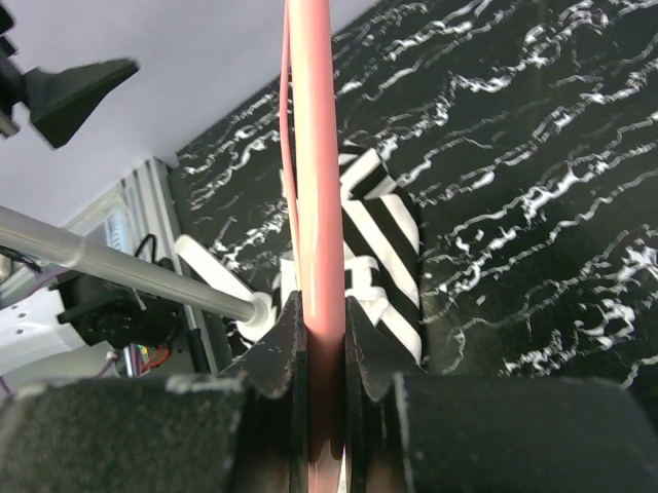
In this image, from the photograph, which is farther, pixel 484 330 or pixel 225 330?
pixel 225 330

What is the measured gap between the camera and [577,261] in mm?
376

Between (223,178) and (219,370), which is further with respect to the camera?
(223,178)

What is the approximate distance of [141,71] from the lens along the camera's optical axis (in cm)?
57.3

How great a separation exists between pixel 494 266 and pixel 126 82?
0.557 metres

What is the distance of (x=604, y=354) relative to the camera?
34.4cm

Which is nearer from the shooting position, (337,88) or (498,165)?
(498,165)

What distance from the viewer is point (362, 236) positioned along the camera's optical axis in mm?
429

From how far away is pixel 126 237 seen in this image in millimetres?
656

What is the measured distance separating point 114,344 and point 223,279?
14.5cm

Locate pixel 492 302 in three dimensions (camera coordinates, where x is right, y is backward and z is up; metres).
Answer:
(0.157, -0.395, -0.051)

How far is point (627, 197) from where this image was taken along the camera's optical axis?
1.234 ft

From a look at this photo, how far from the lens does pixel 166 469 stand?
30 mm

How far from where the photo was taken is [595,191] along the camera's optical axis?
389mm

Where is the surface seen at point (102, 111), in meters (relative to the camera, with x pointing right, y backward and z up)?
(-0.348, -0.600, 0.210)

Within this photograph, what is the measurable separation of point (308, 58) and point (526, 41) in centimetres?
48.7

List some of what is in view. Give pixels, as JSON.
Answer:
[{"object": "stiff pink hanger", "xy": [315, 154]}]

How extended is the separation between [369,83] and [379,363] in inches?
20.99
